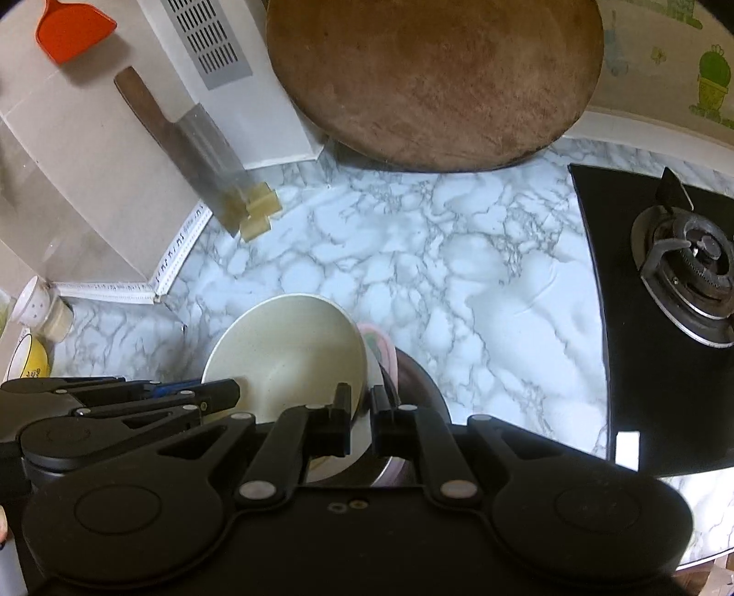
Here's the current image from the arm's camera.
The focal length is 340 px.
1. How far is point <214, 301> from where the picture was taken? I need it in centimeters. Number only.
42.6
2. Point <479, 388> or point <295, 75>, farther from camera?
point <295, 75>
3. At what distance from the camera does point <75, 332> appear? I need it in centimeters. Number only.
51.3
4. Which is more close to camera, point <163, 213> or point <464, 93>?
point <464, 93>
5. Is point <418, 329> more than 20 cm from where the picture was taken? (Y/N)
Y.
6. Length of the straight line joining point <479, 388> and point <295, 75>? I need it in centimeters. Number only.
39.5
